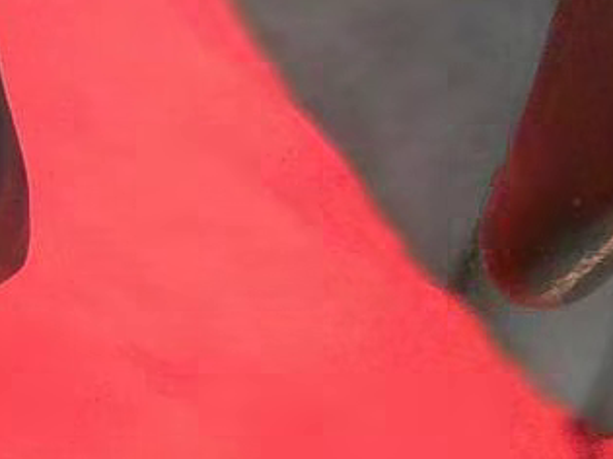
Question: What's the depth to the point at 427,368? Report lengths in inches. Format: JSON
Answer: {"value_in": 16.6}

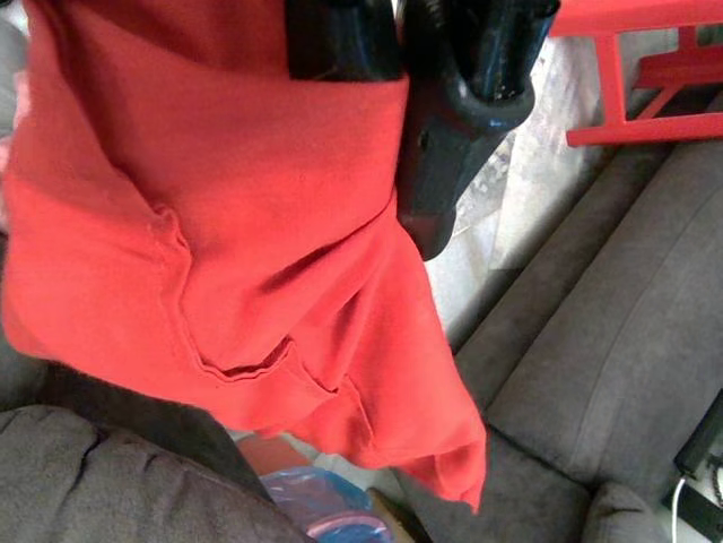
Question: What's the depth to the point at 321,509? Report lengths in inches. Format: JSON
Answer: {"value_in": 23.9}

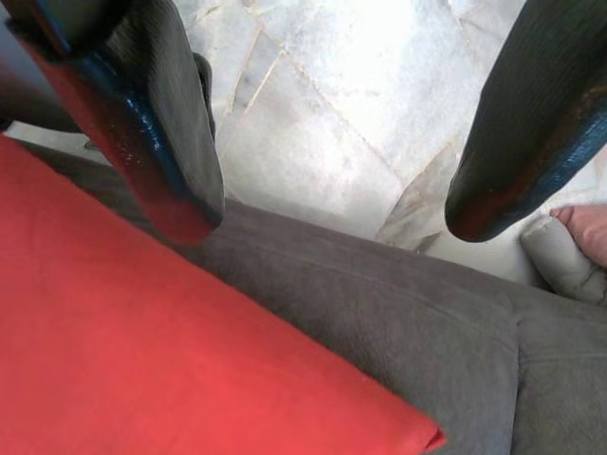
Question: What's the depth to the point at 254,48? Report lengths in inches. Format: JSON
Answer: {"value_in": 24.2}

